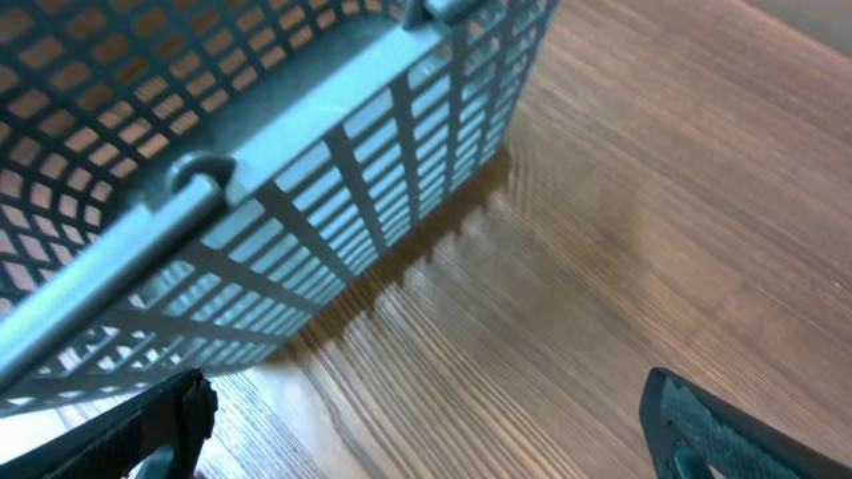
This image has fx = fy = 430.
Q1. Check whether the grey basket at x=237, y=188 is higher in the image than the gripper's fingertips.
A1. yes

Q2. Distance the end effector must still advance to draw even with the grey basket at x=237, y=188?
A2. approximately 5.7 centimeters

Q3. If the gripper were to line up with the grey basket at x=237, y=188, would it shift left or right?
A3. left

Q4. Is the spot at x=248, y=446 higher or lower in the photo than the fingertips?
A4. lower

